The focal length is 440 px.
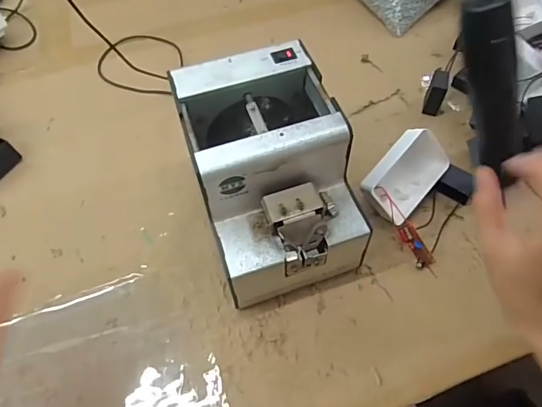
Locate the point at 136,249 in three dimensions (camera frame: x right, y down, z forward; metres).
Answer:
(-0.136, 0.045, 0.454)

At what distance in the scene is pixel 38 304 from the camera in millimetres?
424

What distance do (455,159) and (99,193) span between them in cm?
39.0

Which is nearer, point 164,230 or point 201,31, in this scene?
point 164,230

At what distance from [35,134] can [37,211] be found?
0.113 meters

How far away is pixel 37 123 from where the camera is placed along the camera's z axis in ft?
1.773

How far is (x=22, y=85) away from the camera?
57.7 centimetres

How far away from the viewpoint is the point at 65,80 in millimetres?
581

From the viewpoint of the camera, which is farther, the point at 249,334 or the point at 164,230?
the point at 164,230

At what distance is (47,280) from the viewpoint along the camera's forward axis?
1.431 feet

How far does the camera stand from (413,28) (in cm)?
60.5

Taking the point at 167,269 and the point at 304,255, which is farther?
the point at 167,269

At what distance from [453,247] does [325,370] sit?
0.565 feet

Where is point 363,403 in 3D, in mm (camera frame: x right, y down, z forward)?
(76, 164, 380)

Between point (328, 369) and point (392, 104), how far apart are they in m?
0.322

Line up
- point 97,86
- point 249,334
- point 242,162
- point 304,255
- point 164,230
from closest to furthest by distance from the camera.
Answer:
point 242,162 → point 304,255 → point 249,334 → point 164,230 → point 97,86

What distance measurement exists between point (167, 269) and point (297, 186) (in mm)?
166

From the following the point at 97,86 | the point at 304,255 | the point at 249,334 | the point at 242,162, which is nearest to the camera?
the point at 242,162

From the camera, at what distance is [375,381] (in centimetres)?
38.4

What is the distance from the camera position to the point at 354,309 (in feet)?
1.361

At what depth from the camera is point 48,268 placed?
0.443 meters

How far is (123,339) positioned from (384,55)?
18.32 inches

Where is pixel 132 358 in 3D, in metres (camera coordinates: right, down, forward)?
(-0.121, 0.134, 0.399)
